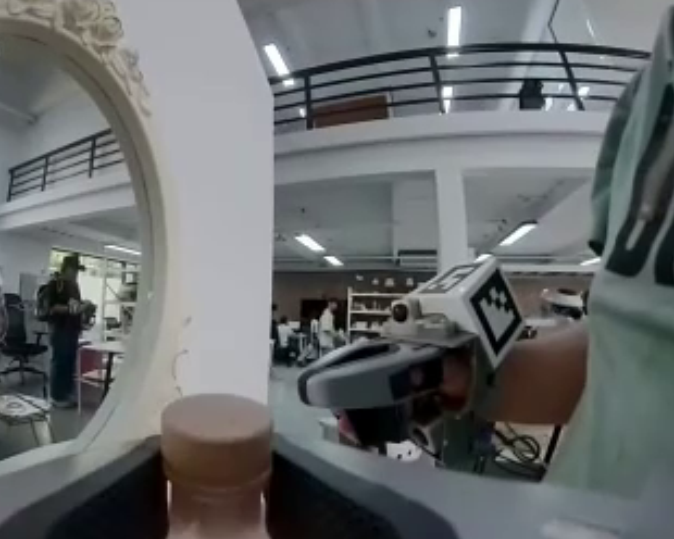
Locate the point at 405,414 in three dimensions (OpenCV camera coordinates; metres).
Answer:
(0.067, 0.128, 0.299)

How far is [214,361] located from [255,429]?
25.54 inches

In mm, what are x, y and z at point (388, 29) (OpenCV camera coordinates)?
(967, -3409, 4416)

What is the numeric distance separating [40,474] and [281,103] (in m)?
3.79

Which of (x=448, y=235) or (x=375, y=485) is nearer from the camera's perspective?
(x=375, y=485)

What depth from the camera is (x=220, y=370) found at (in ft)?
2.34

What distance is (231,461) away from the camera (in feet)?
0.28

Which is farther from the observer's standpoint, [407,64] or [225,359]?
[407,64]

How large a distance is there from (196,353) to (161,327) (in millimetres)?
146

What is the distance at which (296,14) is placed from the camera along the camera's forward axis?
13.172 feet

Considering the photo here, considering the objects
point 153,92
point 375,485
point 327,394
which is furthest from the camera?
point 153,92

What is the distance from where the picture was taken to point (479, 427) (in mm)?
286

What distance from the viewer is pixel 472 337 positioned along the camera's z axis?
269 mm

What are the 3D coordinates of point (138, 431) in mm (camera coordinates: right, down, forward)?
(-287, 258, 406)

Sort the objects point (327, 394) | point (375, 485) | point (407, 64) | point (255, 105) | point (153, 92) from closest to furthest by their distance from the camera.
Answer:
1. point (375, 485)
2. point (327, 394)
3. point (153, 92)
4. point (255, 105)
5. point (407, 64)

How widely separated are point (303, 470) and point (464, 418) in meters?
0.23

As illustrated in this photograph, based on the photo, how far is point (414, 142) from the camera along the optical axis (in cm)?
287.5

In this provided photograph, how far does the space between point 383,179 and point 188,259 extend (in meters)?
2.69

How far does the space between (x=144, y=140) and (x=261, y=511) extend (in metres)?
0.52

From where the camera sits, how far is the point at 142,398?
0.42 meters

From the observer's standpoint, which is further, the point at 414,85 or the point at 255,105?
the point at 414,85

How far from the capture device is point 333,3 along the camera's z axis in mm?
3929

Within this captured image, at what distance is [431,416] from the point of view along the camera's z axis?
0.942 ft
